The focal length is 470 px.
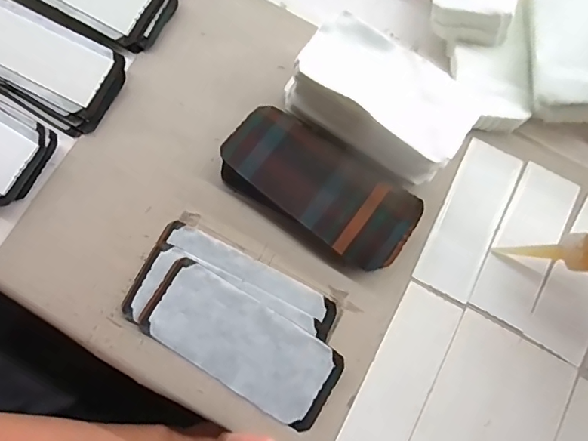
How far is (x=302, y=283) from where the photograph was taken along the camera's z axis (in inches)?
16.23

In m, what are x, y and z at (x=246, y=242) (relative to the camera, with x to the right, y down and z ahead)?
(-0.044, 0.019, 0.420)

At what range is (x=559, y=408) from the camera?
0.42 m

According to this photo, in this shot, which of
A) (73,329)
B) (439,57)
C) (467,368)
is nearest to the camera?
(73,329)

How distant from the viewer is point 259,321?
1.319ft

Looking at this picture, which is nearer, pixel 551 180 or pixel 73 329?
pixel 73 329

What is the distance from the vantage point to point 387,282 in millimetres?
426

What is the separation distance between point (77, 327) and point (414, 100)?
1.104ft

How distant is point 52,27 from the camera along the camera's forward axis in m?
0.41

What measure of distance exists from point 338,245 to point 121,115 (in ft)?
0.77

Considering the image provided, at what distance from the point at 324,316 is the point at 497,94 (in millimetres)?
262

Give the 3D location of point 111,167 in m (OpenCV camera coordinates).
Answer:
(-0.169, -0.049, 0.416)

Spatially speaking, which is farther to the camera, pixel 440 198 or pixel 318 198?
pixel 440 198

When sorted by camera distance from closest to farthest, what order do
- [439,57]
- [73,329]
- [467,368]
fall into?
[73,329] → [467,368] → [439,57]

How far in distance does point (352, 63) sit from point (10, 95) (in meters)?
0.32

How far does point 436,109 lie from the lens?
39.0 centimetres

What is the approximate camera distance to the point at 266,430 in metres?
0.39

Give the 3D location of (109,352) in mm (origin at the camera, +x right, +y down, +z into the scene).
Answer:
(-155, 110, 386)

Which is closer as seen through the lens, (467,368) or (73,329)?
(73,329)

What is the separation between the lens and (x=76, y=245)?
39.9cm

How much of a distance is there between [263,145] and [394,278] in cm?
16.5

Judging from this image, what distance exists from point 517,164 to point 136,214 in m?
0.36

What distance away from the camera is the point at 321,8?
47.3cm
